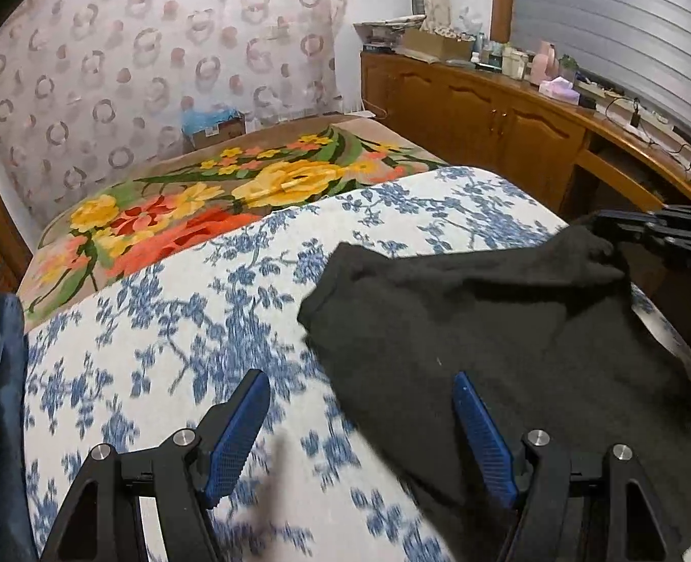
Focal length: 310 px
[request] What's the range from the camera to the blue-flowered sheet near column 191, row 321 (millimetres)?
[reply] 184
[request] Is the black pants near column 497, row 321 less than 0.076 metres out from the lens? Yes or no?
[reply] No.
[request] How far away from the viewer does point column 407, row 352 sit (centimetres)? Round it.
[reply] 14
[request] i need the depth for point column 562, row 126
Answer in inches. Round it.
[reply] 33
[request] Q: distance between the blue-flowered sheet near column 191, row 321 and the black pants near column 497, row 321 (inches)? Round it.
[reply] 7
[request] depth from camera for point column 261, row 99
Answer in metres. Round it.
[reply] 1.55
